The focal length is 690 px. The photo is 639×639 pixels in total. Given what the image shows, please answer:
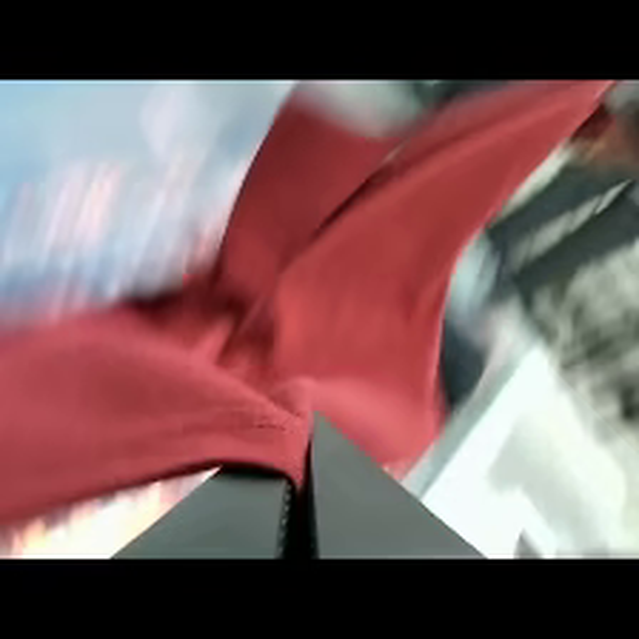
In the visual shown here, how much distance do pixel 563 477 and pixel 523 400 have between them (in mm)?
135

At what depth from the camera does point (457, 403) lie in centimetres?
99.9

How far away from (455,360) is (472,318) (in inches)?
5.06

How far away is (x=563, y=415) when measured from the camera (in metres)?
1.199

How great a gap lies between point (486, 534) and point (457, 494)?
0.066 m

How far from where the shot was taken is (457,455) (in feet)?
3.086

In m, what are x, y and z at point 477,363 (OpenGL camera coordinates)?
(0.284, -0.052, -1.084)

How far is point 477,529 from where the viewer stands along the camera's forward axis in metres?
0.892

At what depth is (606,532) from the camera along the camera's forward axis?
3.559ft

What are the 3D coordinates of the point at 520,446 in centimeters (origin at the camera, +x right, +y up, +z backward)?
(34.3, -17.9, -105.5)

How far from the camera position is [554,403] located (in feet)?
3.927

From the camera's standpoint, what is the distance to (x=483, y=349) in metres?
1.118

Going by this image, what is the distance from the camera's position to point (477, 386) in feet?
3.468

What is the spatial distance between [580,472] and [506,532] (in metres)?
0.309

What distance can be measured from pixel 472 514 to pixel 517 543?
0.234 ft

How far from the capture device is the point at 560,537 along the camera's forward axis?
0.995 meters

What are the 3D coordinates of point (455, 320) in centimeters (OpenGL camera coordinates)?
(25.2, 1.6, -110.2)
